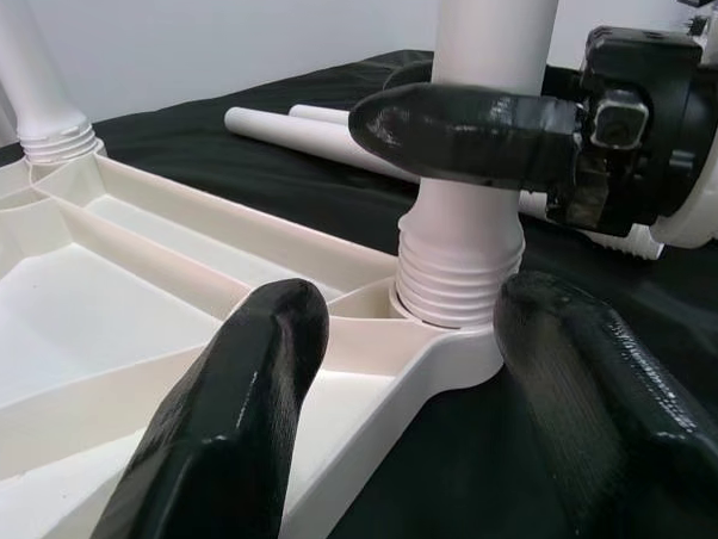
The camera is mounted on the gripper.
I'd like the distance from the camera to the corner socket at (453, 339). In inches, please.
It's roughly 7.0 in from the lens.
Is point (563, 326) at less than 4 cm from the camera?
No
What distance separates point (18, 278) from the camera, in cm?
About 28.0 cm from the camera.
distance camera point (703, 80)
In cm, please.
12.1 cm or so.
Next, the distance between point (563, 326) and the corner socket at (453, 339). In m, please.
0.107 m or so.
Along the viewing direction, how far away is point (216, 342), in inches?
Depth: 2.9 in.
